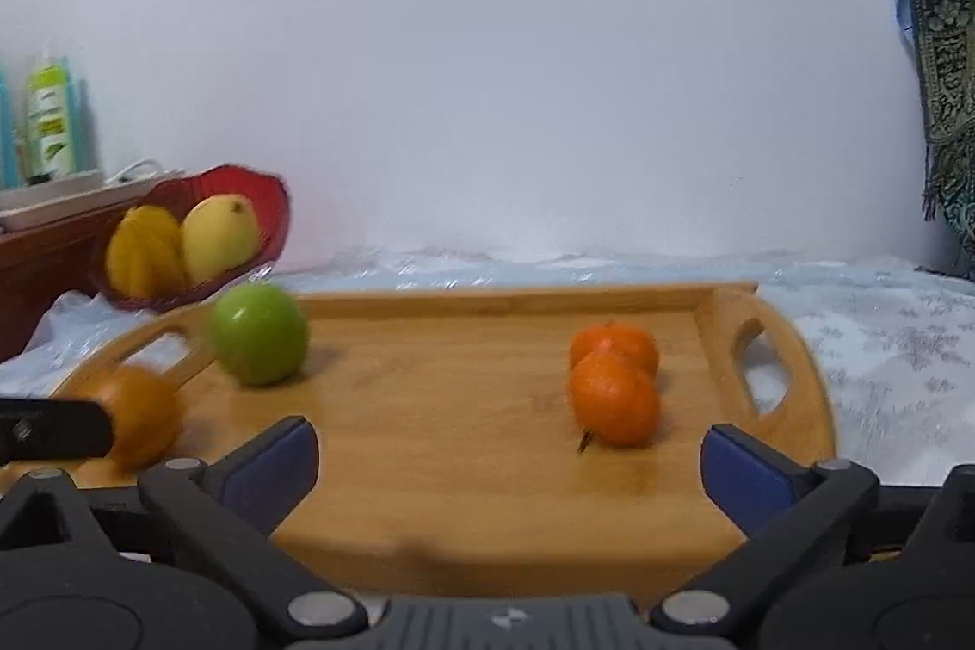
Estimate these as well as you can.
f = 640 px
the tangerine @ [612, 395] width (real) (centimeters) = 4.2
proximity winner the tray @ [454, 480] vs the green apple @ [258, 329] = tray
